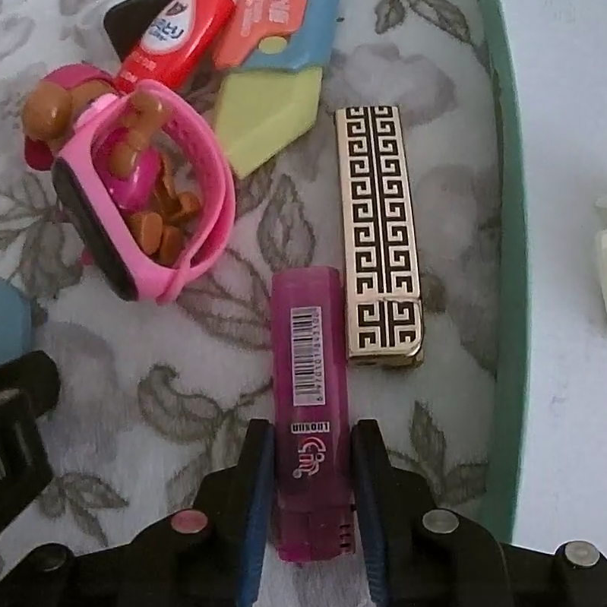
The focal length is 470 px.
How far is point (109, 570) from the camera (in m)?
0.069
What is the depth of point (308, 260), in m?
0.139
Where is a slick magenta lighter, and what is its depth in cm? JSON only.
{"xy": [309, 422], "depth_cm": 11.7}
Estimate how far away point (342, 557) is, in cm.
11.6
